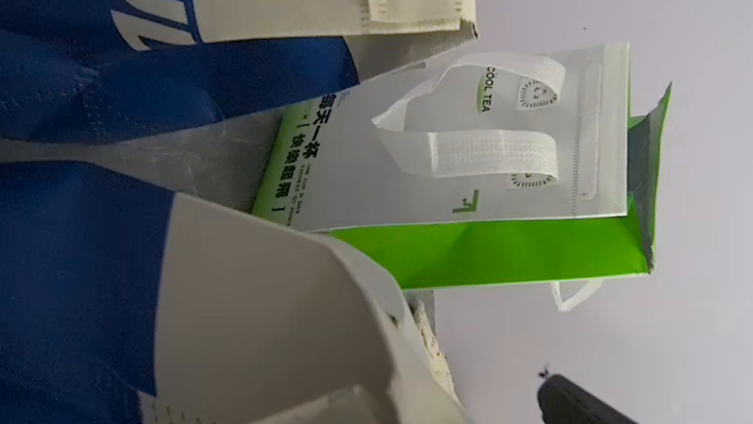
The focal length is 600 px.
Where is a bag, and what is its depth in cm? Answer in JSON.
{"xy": [477, 166], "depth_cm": 34.0}
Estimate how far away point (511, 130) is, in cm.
34.6
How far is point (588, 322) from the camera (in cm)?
72.2
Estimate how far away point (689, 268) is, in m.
0.675
